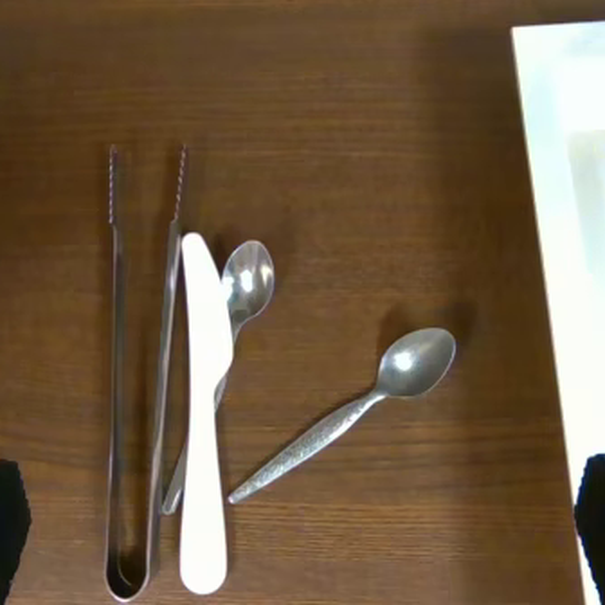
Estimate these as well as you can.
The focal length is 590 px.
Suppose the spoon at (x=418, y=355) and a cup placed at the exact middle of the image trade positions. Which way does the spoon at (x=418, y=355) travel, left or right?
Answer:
Left.
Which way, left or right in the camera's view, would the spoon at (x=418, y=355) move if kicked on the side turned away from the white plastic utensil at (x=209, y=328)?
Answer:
Left.
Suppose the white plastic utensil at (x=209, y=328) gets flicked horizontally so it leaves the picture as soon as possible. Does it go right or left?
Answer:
Left.
